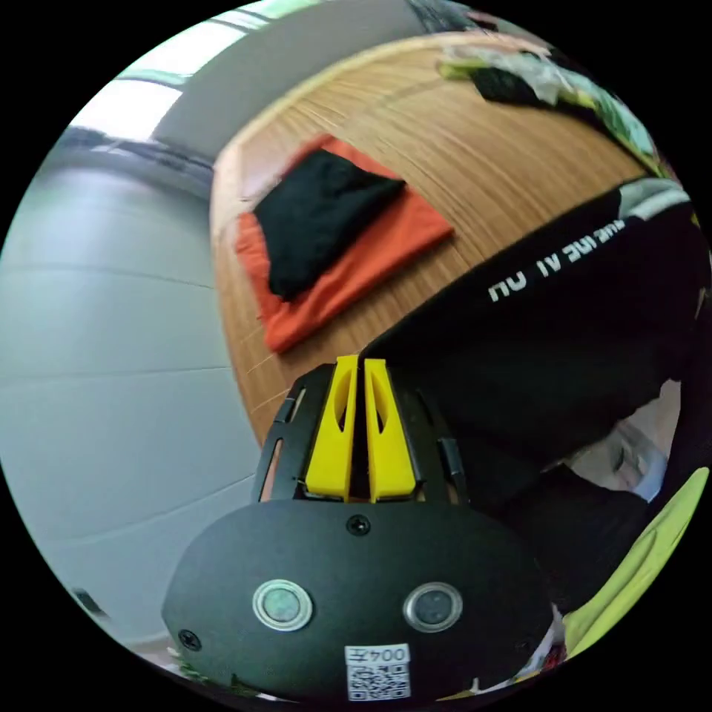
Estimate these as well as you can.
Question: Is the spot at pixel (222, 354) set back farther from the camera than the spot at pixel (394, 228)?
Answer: Yes

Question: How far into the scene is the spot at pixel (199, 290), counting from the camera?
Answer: 105cm

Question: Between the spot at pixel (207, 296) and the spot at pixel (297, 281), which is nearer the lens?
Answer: The spot at pixel (297, 281)

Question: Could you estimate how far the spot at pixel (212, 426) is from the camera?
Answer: 84cm

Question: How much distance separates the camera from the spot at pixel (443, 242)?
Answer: 22cm

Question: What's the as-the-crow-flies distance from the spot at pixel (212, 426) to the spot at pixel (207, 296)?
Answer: 83cm

